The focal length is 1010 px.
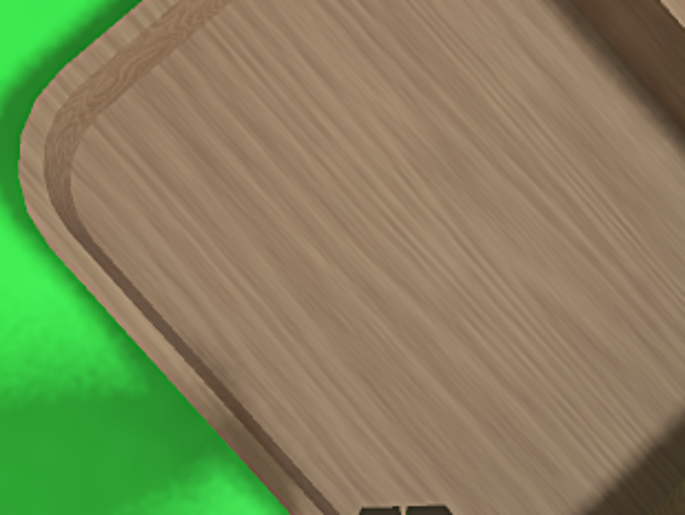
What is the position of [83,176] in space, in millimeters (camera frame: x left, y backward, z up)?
(51, -199, 16)

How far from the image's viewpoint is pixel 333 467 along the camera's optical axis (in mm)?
202

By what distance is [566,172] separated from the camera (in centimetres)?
20.9

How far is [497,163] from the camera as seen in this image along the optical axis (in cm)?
20.7

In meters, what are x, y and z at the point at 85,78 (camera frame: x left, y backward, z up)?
(0.044, -0.172, 0.031)

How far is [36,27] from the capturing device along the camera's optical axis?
0.20m

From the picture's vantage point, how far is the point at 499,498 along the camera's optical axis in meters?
0.20

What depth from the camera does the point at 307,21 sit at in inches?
8.04

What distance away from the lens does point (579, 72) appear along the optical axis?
0.21 metres

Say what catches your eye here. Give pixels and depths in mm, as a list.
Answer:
- tray (475,225): 206 mm

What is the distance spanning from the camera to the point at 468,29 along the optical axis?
0.21 metres
